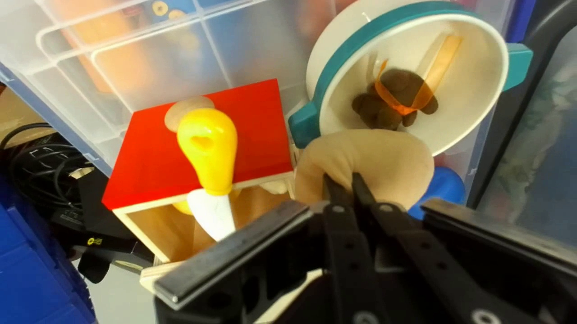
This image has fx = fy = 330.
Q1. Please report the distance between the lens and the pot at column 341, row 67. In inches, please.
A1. The pot at column 341, row 67 appears at a camera distance of 7.5 inches.

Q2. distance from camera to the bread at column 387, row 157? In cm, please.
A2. In this image, the depth of the bread at column 387, row 157 is roughly 17.1 centimeters.

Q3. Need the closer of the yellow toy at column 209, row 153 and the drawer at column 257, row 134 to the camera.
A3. In the comparison between the yellow toy at column 209, row 153 and the drawer at column 257, row 134, the closer to the camera is the yellow toy.

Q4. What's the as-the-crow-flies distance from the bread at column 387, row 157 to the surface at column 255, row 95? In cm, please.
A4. The actual distance between the bread at column 387, row 157 and the surface at column 255, row 95 is close to 10.9 centimeters.

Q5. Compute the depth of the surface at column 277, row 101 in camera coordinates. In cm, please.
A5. Measured from the camera, the surface at column 277, row 101 is 22.7 centimeters away.

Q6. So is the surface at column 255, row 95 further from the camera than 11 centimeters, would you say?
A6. yes

